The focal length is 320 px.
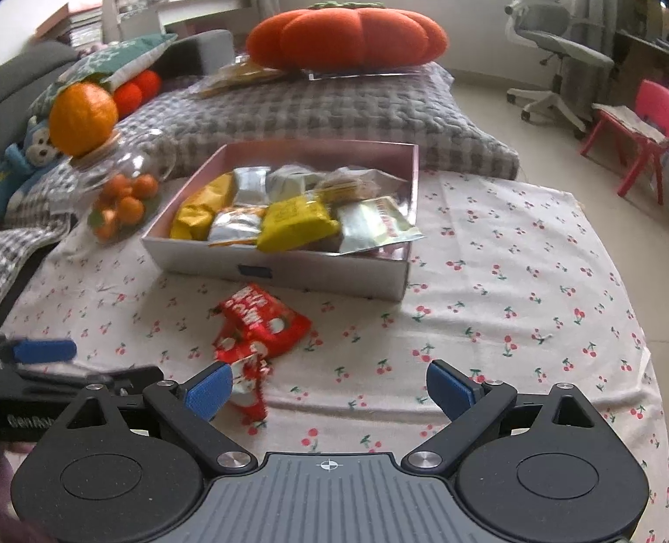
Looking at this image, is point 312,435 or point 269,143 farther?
point 269,143

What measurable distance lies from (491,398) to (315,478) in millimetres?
54

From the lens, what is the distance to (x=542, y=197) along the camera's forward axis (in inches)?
13.65

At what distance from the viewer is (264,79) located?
0.516 metres

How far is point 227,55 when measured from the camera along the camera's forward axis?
774 millimetres

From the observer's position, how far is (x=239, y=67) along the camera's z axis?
0.498 m

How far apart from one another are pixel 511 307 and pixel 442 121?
26.5 cm

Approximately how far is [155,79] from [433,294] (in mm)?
871

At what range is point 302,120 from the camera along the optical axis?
402mm

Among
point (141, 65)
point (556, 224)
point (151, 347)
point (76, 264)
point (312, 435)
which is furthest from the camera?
point (141, 65)

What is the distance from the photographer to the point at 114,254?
0.346m

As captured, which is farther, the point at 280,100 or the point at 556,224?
the point at 280,100

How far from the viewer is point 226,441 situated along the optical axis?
6.2 centimetres

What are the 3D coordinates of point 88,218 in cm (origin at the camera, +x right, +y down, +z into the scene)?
(-33.3, -7.6, 34.5)

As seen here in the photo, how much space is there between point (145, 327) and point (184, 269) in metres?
0.070

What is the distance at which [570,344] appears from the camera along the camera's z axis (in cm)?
21.2

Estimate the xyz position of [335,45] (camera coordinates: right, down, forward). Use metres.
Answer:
(0.002, -0.342, 0.406)

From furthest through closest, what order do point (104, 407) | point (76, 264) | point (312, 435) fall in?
1. point (76, 264)
2. point (312, 435)
3. point (104, 407)

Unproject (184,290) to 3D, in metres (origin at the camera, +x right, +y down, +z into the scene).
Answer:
(-0.145, 0.017, 0.291)

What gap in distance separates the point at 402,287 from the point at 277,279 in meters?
0.103

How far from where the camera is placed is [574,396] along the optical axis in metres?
0.070

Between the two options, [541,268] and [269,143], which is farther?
[269,143]

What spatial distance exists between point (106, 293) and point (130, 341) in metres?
0.092
